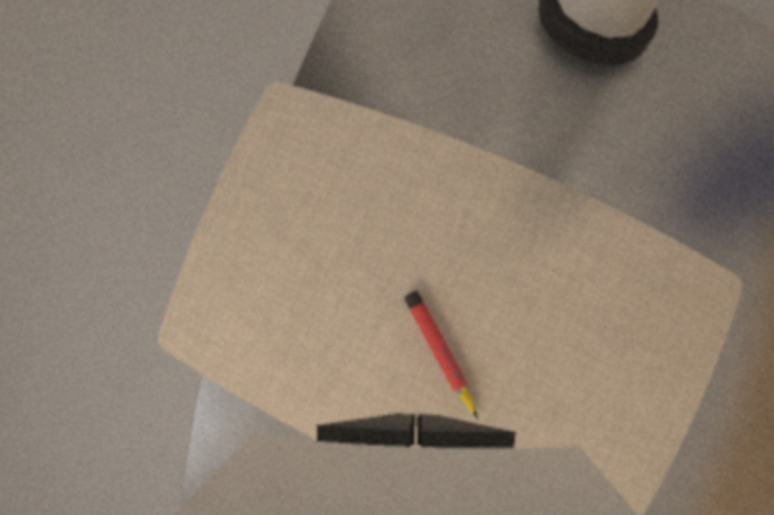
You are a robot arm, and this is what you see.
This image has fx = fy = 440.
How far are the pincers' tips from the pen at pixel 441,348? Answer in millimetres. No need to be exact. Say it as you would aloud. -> Eighty-seven millimetres
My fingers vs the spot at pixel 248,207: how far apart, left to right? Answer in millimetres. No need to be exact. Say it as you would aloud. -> Left by one hundred nineteen millimetres
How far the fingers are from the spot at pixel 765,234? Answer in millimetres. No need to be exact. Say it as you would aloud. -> Two hundred eighty millimetres
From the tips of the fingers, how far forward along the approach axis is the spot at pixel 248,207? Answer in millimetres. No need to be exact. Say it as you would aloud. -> One hundred eighteen millimetres
